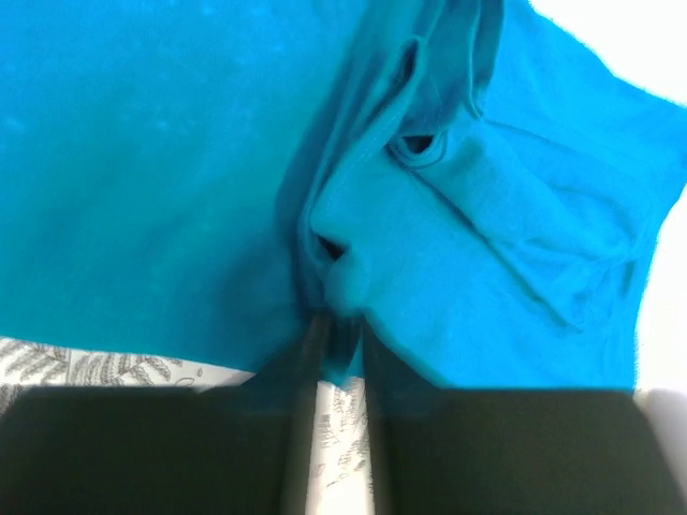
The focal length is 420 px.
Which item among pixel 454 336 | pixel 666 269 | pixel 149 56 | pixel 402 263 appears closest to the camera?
pixel 149 56

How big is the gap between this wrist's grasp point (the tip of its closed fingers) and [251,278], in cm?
3.7

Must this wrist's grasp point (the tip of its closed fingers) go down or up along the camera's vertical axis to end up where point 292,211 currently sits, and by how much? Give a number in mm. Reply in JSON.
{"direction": "up", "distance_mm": 38}

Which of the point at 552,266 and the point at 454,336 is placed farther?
the point at 552,266

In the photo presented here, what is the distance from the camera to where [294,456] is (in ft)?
0.213

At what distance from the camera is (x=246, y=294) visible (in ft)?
0.522

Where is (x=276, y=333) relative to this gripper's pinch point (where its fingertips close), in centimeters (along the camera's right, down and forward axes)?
(-2.5, 0.9, 1.8)

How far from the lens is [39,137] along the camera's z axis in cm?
12.1

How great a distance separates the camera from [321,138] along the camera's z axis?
0.158 meters

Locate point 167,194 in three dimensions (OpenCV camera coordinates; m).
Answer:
(-0.059, -0.023, 0.140)

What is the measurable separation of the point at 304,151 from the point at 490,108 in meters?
0.100

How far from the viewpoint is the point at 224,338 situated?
16.0 cm

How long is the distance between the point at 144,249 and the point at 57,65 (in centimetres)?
5.9

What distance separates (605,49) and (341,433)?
0.892ft

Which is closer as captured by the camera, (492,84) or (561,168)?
(492,84)

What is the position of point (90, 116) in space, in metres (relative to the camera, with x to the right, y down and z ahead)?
(-0.077, -0.044, 0.127)

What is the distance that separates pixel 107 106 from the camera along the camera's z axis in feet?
0.421

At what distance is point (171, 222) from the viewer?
0.142m

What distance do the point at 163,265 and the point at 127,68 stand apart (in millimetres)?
63

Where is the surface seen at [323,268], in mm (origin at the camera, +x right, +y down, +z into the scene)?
(-8, 2, 160)

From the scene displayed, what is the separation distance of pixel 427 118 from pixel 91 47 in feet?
0.372

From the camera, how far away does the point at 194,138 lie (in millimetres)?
141

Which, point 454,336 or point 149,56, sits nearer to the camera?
point 149,56

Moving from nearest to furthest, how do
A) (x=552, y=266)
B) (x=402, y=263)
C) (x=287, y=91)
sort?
(x=287, y=91)
(x=402, y=263)
(x=552, y=266)

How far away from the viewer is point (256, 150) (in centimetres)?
15.1

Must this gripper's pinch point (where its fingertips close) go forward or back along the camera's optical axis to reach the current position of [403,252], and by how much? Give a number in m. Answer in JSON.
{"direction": "forward", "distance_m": 0.040}

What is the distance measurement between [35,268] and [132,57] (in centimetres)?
7.2
